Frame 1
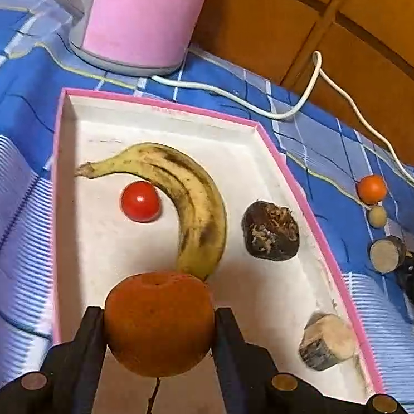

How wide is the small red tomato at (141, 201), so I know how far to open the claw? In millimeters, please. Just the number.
26
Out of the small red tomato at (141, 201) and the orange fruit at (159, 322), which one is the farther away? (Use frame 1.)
small red tomato
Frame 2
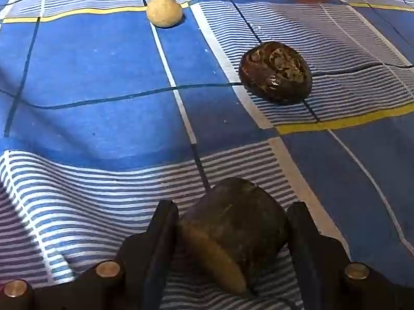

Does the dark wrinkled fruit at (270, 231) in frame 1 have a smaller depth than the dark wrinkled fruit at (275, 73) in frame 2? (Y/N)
N.
